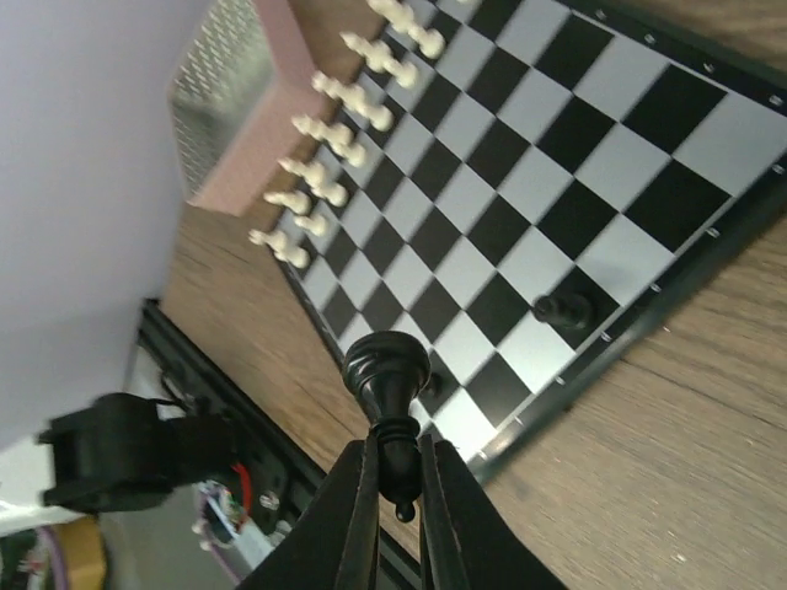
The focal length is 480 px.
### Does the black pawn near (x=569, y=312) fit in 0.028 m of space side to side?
yep

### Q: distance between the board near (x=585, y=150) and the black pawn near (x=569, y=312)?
0.08 m

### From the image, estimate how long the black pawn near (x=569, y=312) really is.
0.03 m

